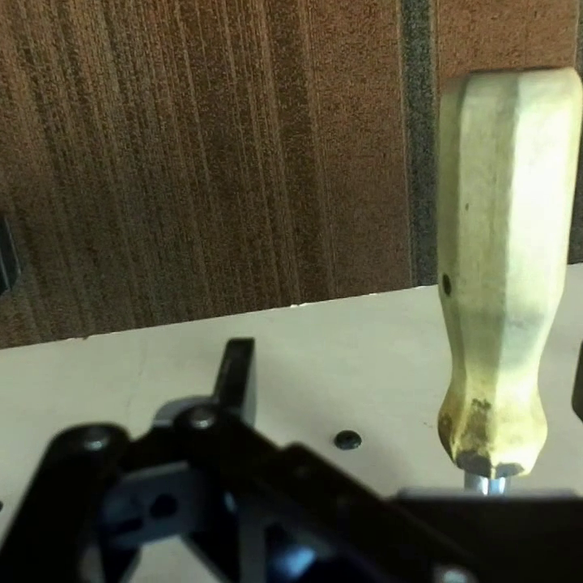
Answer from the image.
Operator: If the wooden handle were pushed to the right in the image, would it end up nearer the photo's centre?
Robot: no
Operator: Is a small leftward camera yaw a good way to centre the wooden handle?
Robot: no
